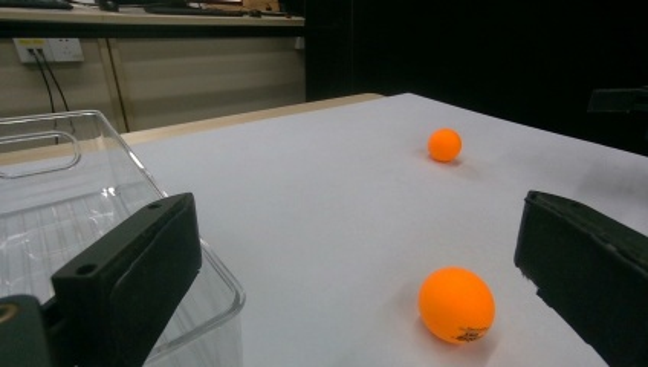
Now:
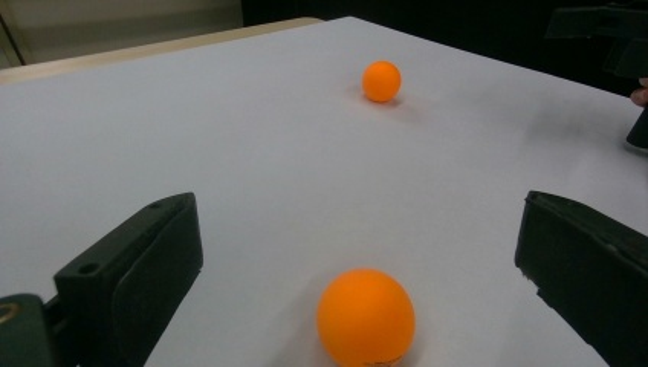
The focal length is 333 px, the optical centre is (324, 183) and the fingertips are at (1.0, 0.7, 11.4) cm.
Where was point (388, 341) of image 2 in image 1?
[477, 314]
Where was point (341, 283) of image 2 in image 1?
[437, 275]
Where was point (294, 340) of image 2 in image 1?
[396, 321]
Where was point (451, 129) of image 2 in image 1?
[508, 185]
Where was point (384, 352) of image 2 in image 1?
[474, 321]
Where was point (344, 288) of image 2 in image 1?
[440, 277]
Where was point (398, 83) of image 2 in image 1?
[459, 147]
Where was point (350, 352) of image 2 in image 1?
[448, 320]
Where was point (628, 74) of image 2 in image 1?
out of view
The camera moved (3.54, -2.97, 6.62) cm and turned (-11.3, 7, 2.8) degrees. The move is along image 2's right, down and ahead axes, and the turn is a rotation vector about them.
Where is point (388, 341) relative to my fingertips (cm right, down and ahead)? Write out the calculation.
In image 1: (477, 314)
Lens distortion: small
Without the rotation = (477, 314) rotated by (11.3, -7, -2.8) degrees = (428, 233)
Disparity in y = 233 - 341 = -108 px
Pixels from centre = 233 - 183 = 50 px
Depth = (focal length · move down - pixels from centre · move ahead) / disparity = (333 · (-2.97) - 50 · 6.62) / (-108) = (-989.01 - 331) / (-108) = -1320.01 / (-108) = 12.2 cm
Right of the camera = (x - centre x) · depth / focal length = (388 - 324) · 12.2 / 333 = 2.3 cm
Down from the camera = (y - centre y) · depth / focal length = (341 - 183) · 12.2 / 333 = 5.8 cm
Offset = (right, down, depth) - fingertips = (2.3, 5.8, 12.2) - (1.0, 0.7, 11.4) = (1.3, 5.1, 0.8) cm
Between the fingers? no
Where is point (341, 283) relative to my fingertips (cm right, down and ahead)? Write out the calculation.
In image 1: (437, 275)
Lens distortion: small
Without the rotation = (437, 275) rotated by (11.3, -7, -2.8) degrees = (393, 201)
Disparity in y = 201 - 283 = -82 px
Pixels from centre = 201 - 183 = 18 px
Depth = (focal length · move down - pixels from centre · move ahead) / disparity = (333 · (-2.97) - 18 · 6.62) / (-82) = (-989.01 - 119.16) / (-82) = -1108.17 / (-82) = 13.5 cm
Right of the camera = (x - centre x) · depth / focal length = (341 - 324) · 13.5 / 333 = 0.7 cm
Down from the camera = (y - centre y) · depth / focal length = (283 - 183) · 13.5 / 333 = 4.1 cm
Offset = (right, down, depth) - fingertips = (0.7, 4.1, 13.5) - (1.0, 0.7, 11.4) = (-0.3, 3.4, 2.1) cm
Between the fingers? no
